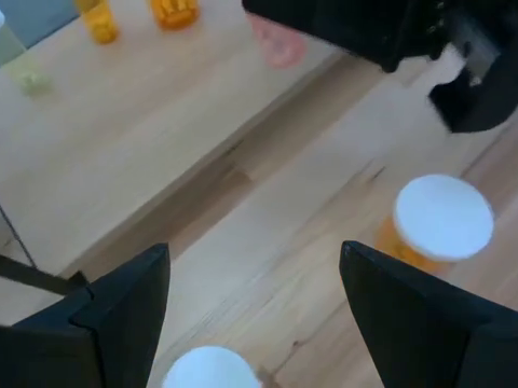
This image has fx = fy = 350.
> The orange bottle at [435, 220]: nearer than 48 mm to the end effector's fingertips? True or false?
False.
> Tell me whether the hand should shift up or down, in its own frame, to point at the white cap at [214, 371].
Down.
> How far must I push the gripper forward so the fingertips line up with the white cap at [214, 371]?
2.2 cm.
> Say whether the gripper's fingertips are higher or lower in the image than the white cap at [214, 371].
Higher.
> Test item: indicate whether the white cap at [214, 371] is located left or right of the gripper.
Left.
